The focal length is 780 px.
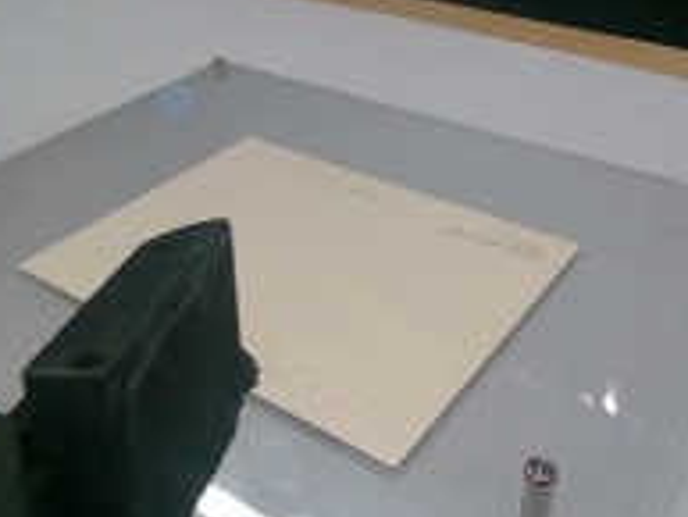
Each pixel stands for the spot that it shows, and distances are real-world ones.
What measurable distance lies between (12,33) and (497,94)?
1.123 ft

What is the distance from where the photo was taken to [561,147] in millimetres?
382

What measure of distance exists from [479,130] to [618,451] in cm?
21.4

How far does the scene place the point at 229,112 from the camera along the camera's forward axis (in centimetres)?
43.4

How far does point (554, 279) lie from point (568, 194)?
6.7 centimetres

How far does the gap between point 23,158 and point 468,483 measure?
0.941ft

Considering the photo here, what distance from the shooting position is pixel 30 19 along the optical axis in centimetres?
57.9

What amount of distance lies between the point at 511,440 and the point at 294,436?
0.066 m

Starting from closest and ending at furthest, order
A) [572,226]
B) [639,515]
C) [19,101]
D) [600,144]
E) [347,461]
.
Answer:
[639,515]
[347,461]
[572,226]
[600,144]
[19,101]

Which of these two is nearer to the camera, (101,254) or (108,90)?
(101,254)

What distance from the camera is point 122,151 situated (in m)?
0.403

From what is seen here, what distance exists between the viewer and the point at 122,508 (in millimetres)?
70

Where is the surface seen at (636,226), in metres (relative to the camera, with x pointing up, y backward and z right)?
(0.014, -0.320, 0.125)

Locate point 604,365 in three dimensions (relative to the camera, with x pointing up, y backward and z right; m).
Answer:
(-0.036, -0.256, 0.088)

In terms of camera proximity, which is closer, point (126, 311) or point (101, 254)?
point (126, 311)

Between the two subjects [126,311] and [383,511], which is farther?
[383,511]

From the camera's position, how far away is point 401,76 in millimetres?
464

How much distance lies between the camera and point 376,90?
1.475 feet

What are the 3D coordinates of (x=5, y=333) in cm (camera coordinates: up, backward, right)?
(-2.6, -29.2, -12.0)

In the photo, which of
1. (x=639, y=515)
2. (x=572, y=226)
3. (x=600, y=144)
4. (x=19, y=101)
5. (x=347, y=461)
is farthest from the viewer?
(x=19, y=101)

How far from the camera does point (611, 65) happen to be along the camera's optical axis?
0.463 metres

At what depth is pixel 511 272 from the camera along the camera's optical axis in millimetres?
300

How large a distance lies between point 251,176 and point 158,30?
22.9cm
